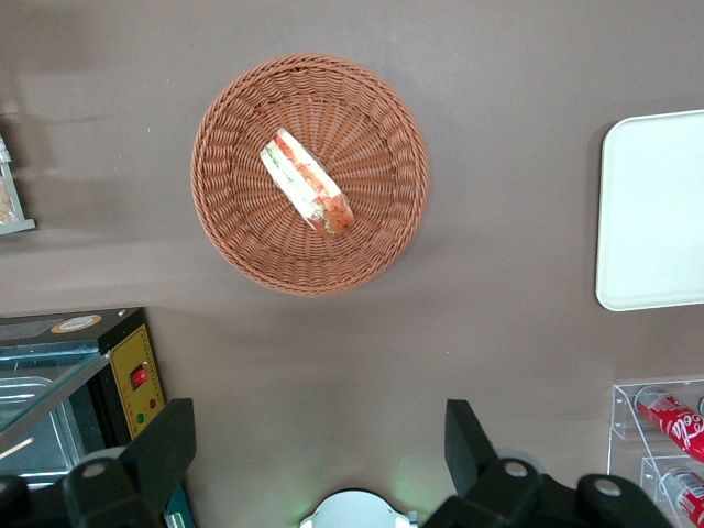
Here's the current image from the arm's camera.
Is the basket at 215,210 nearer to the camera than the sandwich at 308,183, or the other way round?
The nearer one is the sandwich.
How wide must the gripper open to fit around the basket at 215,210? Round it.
Something like 29 cm.
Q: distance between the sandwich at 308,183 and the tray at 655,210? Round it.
approx 47 cm
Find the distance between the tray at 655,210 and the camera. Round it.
About 58 cm from the camera.
